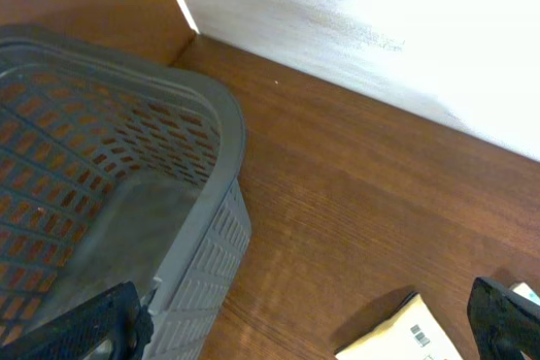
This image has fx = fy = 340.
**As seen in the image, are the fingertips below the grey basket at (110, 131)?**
Yes.

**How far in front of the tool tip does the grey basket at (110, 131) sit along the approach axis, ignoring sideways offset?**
About 34.7 cm.

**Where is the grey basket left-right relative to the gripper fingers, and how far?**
Left by 25.8 cm.

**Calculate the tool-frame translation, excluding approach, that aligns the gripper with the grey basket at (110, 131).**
Left by 25.8 cm, then down by 6.2 cm.

